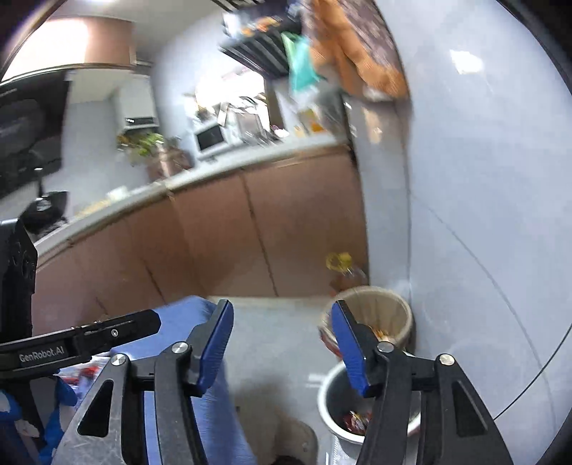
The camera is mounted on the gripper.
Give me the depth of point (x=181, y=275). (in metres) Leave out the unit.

1.076

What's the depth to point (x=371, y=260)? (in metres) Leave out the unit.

0.694

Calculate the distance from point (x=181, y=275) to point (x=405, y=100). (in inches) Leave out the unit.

46.8

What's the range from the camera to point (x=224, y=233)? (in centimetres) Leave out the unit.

102.9

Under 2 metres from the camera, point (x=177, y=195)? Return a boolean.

True

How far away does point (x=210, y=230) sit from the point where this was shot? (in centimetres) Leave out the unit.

104.4

